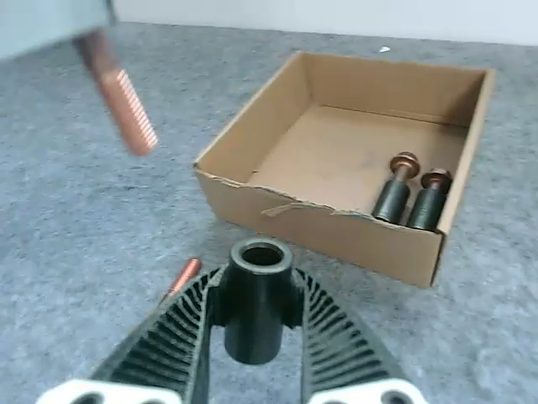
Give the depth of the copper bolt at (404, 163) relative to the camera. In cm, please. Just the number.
26.0

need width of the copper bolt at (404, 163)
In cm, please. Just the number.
1.8

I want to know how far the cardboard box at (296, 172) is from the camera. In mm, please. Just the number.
296

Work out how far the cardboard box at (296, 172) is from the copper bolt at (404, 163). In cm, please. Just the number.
8.1

